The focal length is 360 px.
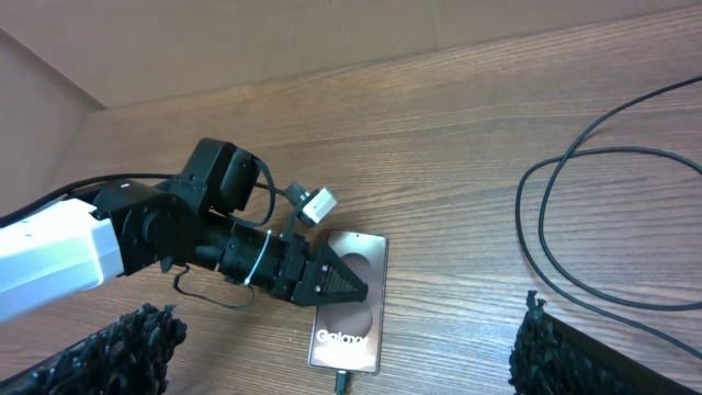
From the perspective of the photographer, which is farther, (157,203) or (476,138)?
(476,138)

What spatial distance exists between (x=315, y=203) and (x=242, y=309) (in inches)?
8.14

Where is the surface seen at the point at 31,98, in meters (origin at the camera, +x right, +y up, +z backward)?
(-0.718, 0.222, -0.800)

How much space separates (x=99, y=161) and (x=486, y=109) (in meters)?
0.812

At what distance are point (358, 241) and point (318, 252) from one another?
12.2 centimetres

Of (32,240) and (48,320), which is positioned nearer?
(32,240)

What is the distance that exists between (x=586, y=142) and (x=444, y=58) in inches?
9.89

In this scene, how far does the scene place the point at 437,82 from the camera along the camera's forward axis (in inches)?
21.98

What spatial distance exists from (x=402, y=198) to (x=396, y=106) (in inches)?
6.42

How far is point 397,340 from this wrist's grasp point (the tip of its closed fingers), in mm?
343

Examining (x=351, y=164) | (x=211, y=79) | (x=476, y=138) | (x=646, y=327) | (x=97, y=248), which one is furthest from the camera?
(x=211, y=79)

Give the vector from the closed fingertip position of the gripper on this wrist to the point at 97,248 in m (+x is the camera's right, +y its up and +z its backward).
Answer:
(-0.177, -0.002, -0.154)

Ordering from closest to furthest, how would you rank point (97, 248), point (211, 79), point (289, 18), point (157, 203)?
point (97, 248)
point (157, 203)
point (289, 18)
point (211, 79)

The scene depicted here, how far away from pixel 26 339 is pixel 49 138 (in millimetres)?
463

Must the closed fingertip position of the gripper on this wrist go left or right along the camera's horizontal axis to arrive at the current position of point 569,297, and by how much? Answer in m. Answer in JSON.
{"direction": "right", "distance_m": 0.223}

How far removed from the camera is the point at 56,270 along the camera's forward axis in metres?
0.234

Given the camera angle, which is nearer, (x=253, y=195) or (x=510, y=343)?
(x=510, y=343)

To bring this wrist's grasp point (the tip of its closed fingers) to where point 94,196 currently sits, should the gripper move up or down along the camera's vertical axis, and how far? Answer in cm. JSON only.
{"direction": "up", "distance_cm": 3.4}

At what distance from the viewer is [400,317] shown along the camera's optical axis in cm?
41.7

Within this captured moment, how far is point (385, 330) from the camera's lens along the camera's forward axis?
41.7 cm

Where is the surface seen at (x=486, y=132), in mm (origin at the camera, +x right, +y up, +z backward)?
(191, 88, -489)

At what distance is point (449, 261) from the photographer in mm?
427

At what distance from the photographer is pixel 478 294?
39.9 centimetres

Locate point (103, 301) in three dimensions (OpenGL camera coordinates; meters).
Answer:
(-0.411, -0.177, -0.593)

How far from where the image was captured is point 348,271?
37.7cm

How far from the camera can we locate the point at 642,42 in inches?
18.41

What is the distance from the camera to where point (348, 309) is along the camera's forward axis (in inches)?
17.24
